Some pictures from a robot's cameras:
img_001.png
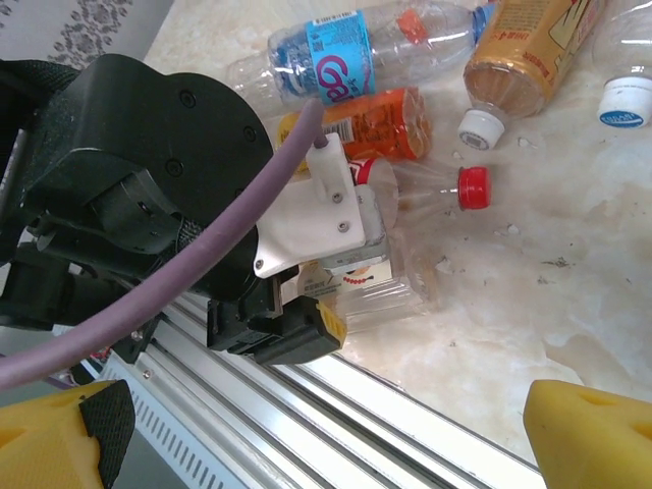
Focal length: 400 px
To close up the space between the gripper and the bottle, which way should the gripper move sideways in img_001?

Right

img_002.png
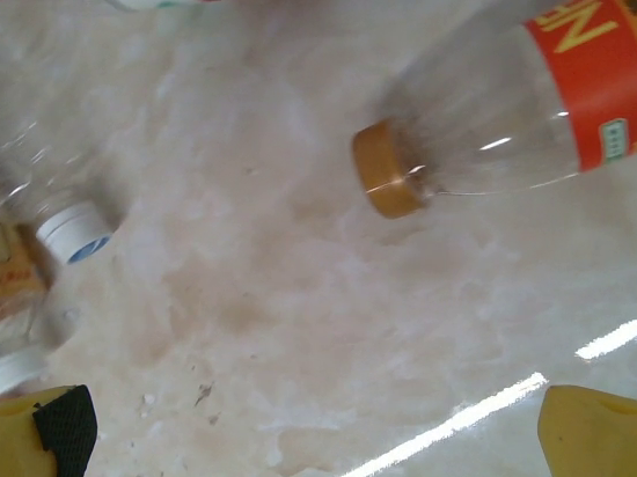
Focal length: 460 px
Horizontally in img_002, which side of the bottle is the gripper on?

Left

